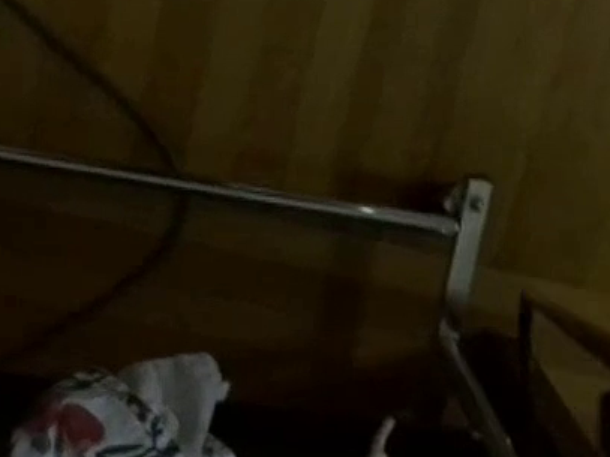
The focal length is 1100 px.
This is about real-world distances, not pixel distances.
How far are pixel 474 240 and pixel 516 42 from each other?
23.8 centimetres

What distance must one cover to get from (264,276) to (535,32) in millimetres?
408

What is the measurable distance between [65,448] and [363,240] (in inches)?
21.12

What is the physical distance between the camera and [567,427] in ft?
3.351

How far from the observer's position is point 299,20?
1.211m

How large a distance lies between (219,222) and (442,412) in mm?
334

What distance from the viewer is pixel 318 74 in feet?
4.016

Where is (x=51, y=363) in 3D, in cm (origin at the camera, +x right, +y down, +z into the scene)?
(-28.0, 15.4, 127.7)

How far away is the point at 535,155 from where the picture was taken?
1.258 metres

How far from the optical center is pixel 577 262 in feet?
4.231

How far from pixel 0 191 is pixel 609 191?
2.211 feet

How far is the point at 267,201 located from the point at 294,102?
0.119m

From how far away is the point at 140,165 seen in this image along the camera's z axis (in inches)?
48.84

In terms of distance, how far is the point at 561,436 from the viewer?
0.991 meters

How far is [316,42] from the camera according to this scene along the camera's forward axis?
121.7 cm

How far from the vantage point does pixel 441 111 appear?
4.067ft

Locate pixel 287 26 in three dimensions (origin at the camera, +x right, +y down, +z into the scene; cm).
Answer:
(-1.5, -21.2, 121.2)

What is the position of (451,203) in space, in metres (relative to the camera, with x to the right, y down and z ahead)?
(0.156, -0.027, 1.164)
